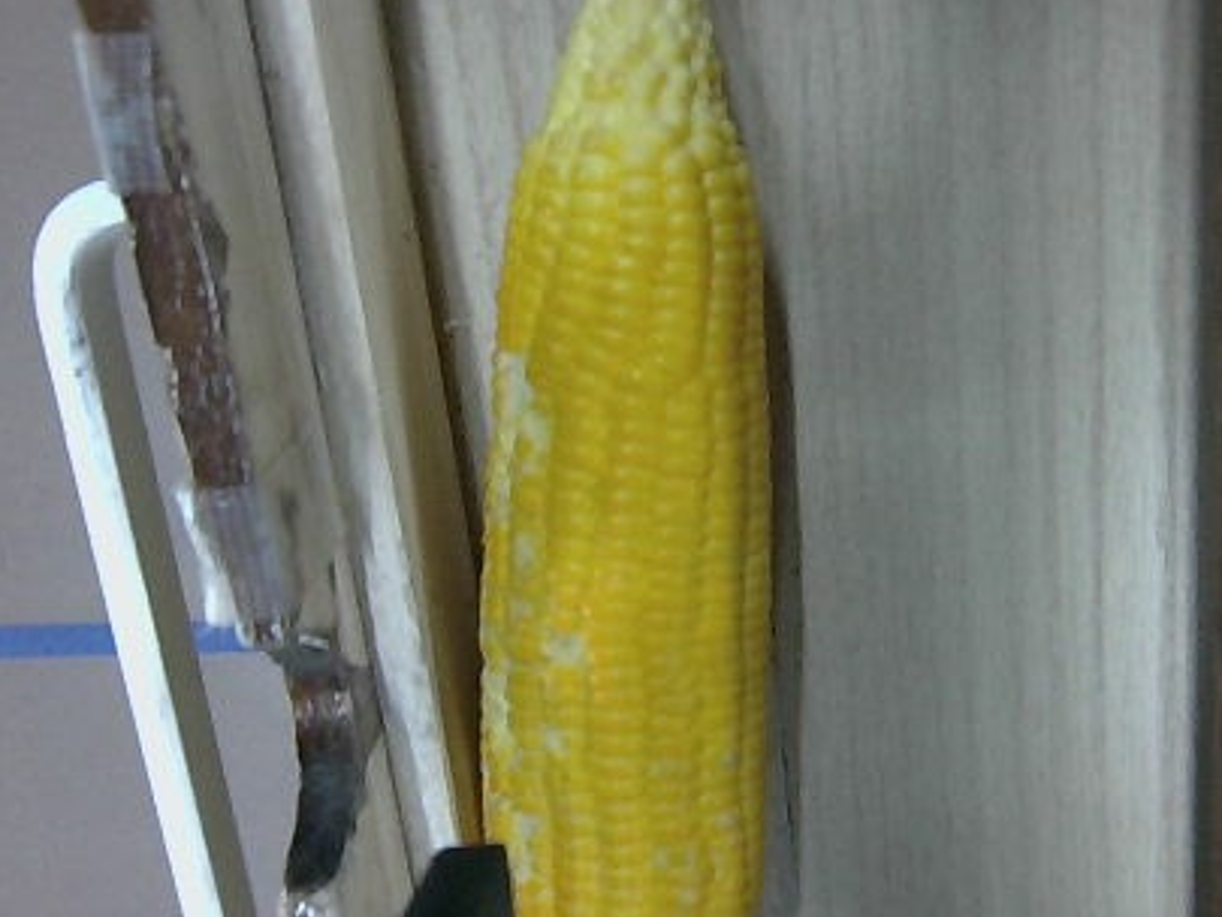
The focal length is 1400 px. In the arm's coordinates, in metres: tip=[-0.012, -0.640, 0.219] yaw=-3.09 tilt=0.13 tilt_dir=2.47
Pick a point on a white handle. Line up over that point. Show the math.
White handle: pixel (82, 239)
Spot straight below the gripper: (831, 552)
Offset right in the image ≈ -0.120 m
Offset up in the image ≈ 0.068 m
Image right, in the arm's axes = (cos(yaw), sin(yaw)) = (cos(-3.09), sin(-3.09)) = (-0.999, -0.052)
Image up, in the arm's axes = (-sin(yaw), cos(yaw)) = (0.052, -0.999)
Move = offset right * image right + offset up * image up = -0.120 * (-0.999, -0.052) + 0.068 * (0.052, -0.999) = (0.123, -0.062) m
Goal = tip + move = (-0.012, -0.640) + (0.123, -0.062) = (0.111, -0.702) m
Length of the move = sqrt(0.123^2 + (-0.062)^2) = 0.138 m
Lined up before the move (within 0.02 m)? 0.138 >= 0.02, so no
